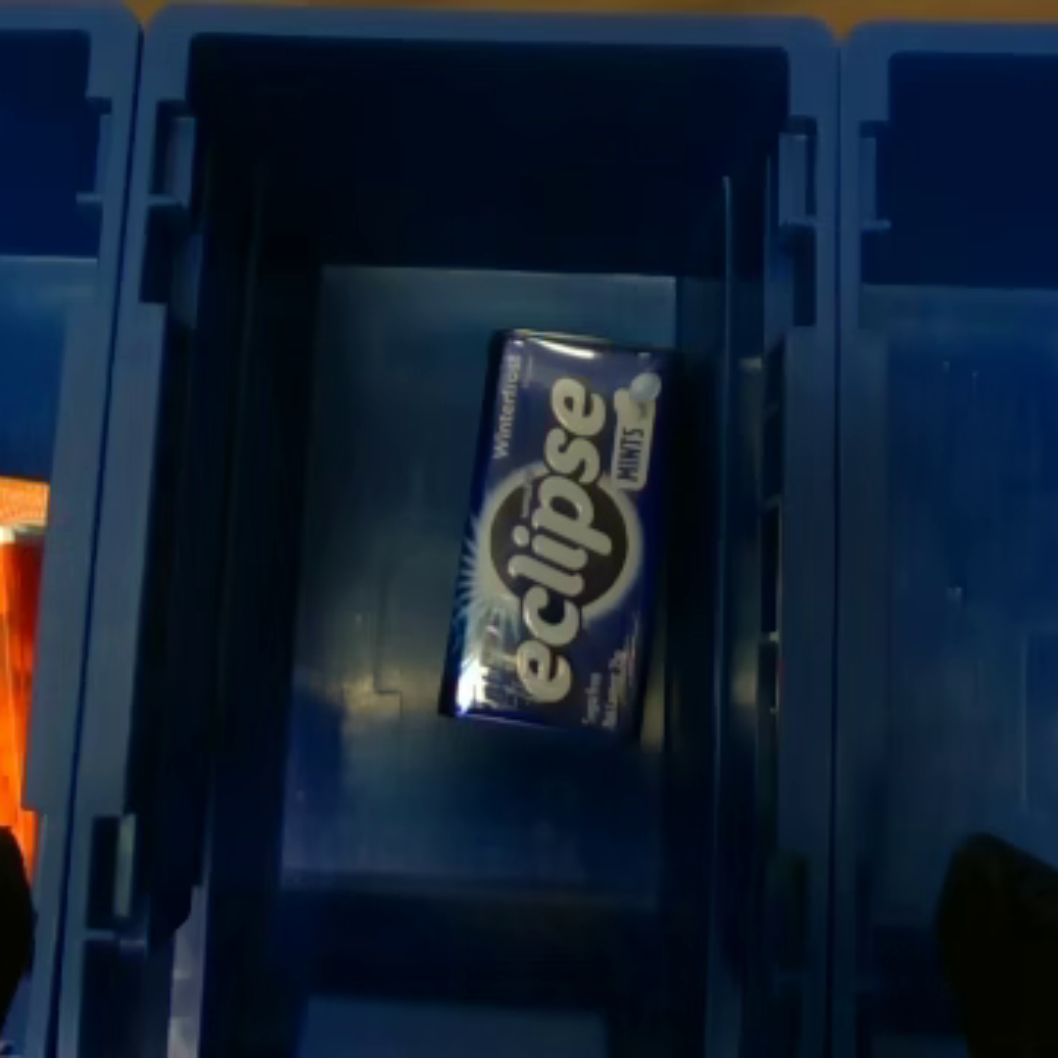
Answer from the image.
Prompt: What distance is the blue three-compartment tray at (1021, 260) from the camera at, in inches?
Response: 7.7 in

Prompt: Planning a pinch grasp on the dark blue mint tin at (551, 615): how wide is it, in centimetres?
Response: 3.6 cm

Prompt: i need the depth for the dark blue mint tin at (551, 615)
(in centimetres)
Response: 18.4 cm

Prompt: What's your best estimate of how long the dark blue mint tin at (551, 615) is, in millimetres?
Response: 75 mm

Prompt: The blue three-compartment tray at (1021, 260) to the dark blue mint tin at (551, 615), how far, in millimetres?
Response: 121 mm

